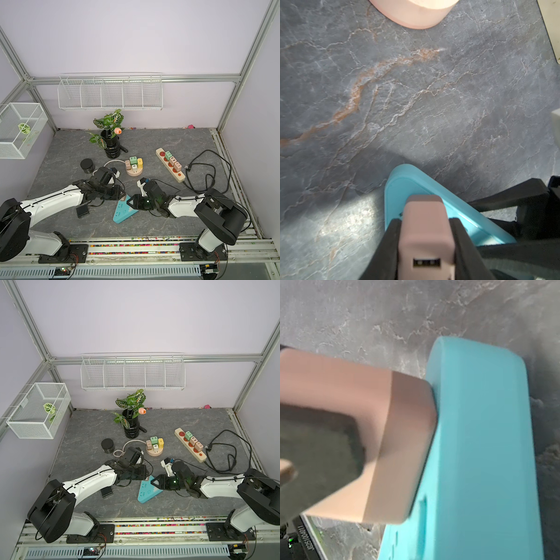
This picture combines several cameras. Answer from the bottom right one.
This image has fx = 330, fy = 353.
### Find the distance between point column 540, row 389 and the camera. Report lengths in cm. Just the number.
11.6

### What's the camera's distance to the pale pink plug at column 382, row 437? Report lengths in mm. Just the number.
91

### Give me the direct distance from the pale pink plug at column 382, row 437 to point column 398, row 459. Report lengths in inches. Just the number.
0.3

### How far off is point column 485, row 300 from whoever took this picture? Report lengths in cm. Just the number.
13.8

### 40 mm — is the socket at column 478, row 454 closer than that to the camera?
no

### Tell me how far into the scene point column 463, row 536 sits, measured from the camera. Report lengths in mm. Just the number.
80

